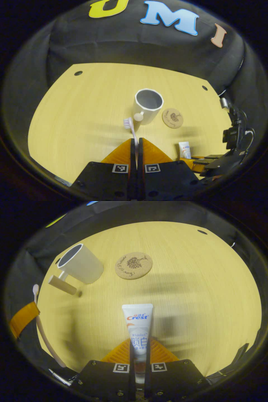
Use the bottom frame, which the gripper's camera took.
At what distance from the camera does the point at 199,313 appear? ~5.3 inches
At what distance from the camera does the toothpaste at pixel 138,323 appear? ~4.9 inches
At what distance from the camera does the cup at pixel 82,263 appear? ~5.7 inches
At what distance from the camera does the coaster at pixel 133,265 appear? ~7.8 inches
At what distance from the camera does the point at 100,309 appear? ~7.6 inches
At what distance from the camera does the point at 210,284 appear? ~5.6 inches
